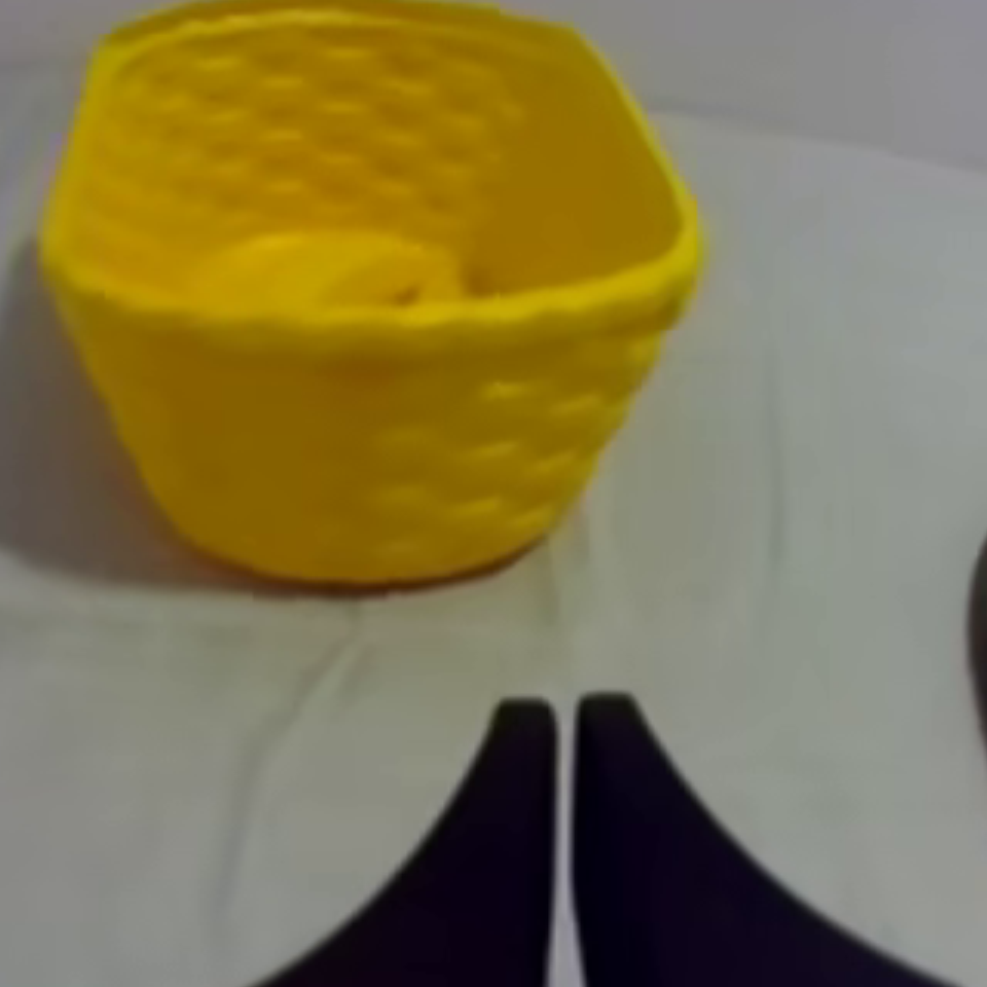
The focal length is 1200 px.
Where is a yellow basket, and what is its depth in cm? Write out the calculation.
Pixel: (377, 399)
Edge pixels: (50, 288), (695, 288)
Apparent span = 695 - 50 = 645 px
True span: about 17.9 cm
Depth = focal length * true span / apparent span = 1200 * 17.9 / 645 = 33.3 cm
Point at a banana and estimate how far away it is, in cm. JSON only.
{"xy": [331, 269], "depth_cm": 50.5}
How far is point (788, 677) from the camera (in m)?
0.386
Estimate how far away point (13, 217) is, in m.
0.535
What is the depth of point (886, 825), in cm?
34.4
